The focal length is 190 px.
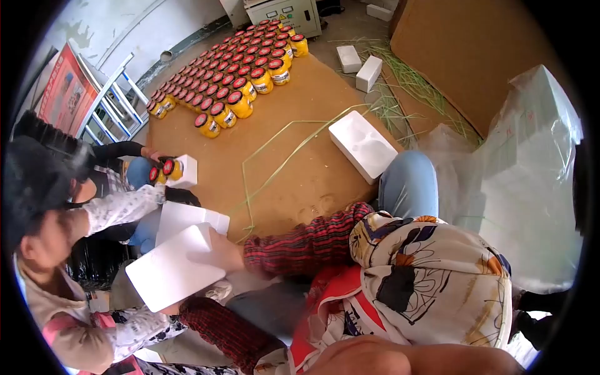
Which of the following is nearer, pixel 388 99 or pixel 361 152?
pixel 361 152

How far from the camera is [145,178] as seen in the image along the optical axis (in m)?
0.70

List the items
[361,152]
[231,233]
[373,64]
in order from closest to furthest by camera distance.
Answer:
[361,152]
[231,233]
[373,64]

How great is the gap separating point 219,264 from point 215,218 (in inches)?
11.02

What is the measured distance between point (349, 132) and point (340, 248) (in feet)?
1.29

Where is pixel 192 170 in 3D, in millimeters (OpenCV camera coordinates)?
(-430, -71, 714)

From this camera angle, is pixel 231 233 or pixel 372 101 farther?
pixel 372 101

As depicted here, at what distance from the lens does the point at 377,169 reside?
51.9cm

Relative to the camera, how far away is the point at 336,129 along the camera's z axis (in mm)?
590

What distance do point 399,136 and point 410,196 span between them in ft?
1.87

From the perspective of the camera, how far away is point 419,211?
0.39m

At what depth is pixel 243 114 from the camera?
740mm

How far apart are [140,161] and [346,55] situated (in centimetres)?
132.8

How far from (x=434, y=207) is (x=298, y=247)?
35.6 centimetres

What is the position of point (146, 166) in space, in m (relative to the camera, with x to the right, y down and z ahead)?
(-0.731, -0.103, 0.727)

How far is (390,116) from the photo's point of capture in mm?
875

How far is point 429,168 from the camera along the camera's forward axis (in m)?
0.39

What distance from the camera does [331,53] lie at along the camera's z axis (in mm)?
1104

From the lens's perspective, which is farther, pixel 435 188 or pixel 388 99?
pixel 388 99

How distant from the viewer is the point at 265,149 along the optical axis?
0.71m

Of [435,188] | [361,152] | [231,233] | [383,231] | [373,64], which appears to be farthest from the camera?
[373,64]

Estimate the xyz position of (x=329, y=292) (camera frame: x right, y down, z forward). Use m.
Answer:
(0.054, 0.167, 0.271)

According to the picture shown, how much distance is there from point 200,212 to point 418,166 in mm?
615
